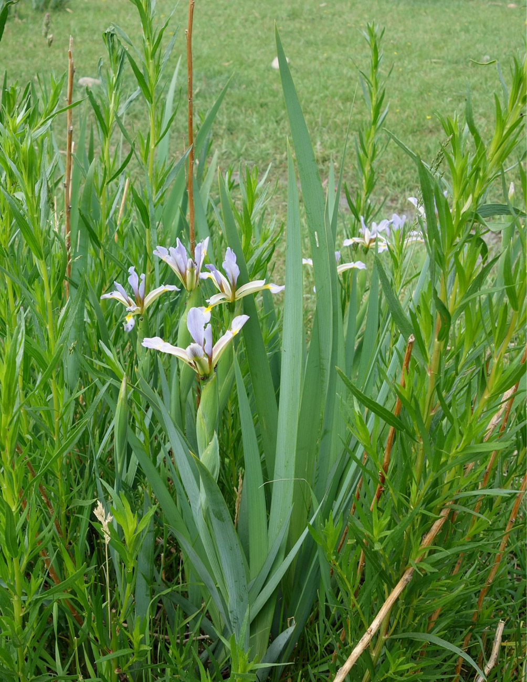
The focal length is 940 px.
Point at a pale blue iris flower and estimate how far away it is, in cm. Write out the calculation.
Position in the image: (200, 343)
Edge pixels: (145, 347), (246, 321)
Span in pixels = √((246 - 145)² + (347 - 321)²) = 104 px
Physical span ≈ 7.0 cm
Distance from the camera = focal length · physical span / span in pixels = 940 · 7.0 / 104 = 63.3 cm
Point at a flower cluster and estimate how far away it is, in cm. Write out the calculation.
Position in the image: (195, 315)
Edge pixels: (102, 294), (282, 291)
Span in pixels = √((282 - 102)² + (294 - 291)²) = 180 px
Physical span ≈ 12.7 cm
Distance from the camera = focal length · physical span / span in pixels = 940 · 12.7 / 180 = 66.3 cm
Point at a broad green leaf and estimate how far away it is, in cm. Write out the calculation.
Position in the image: (289, 366)
Edge pixels: (278, 557), (289, 151)
Span in pixels = √((289 - 278)² + (557 - 151)²) = 406 px
Physical span ≈ 28.3 cm
Distance from the camera = focal length · physical span / span in pixels = 940 · 28.3 / 406 = 65.5 cm
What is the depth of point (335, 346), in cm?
68.0
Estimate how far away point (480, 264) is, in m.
0.51
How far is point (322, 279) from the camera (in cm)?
66.7
